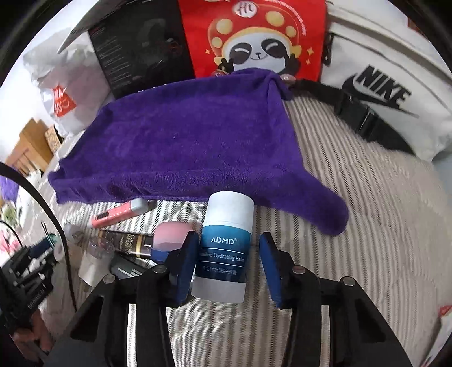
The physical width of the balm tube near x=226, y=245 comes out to three centimetres.
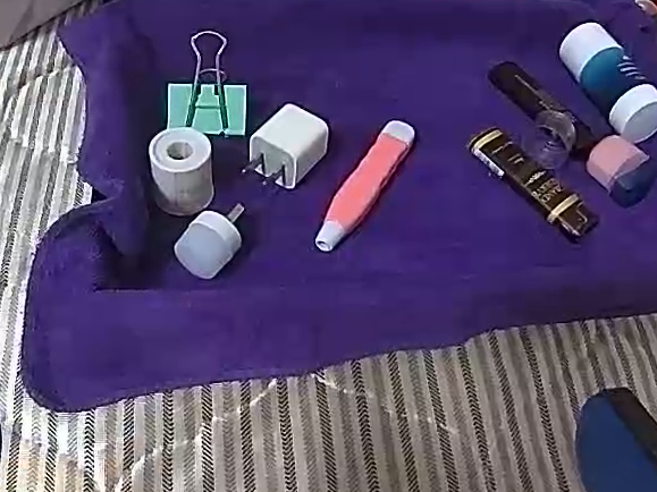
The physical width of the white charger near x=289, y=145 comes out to four centimetres.
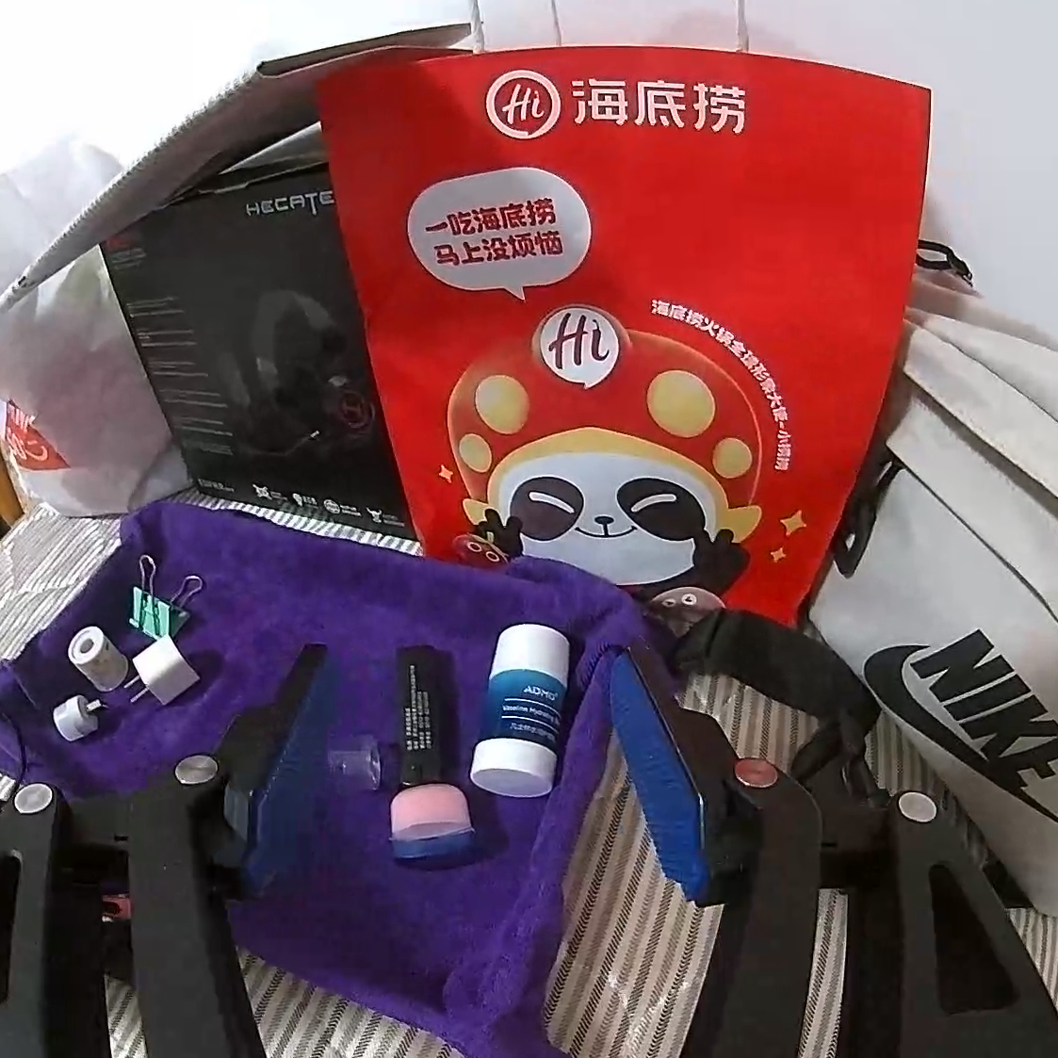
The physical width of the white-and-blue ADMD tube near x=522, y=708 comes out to three centimetres.
